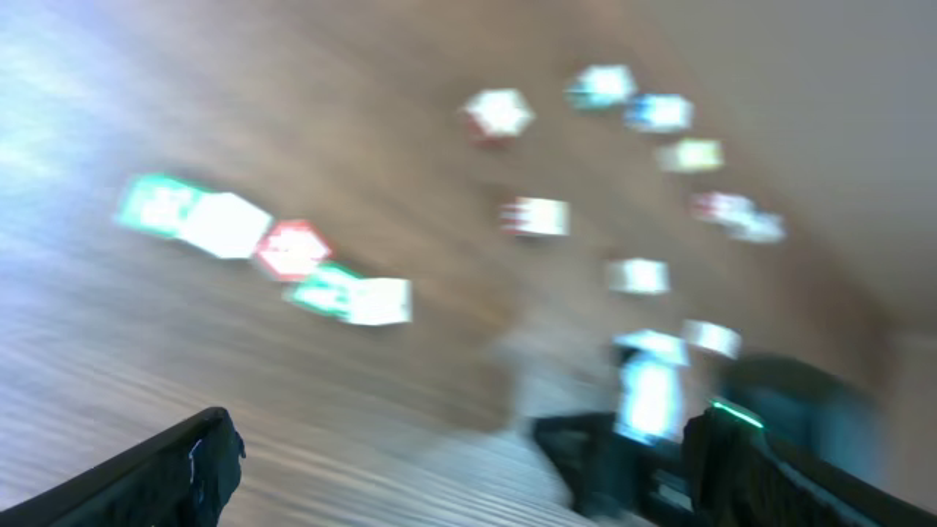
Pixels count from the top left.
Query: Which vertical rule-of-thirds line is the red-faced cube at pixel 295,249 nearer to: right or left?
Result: Left
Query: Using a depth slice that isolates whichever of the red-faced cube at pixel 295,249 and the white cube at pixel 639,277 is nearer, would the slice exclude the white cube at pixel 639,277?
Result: Yes
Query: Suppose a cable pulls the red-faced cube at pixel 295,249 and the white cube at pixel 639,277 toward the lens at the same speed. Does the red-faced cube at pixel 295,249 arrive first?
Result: Yes
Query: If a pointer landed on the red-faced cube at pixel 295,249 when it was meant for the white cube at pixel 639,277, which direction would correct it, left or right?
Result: Right
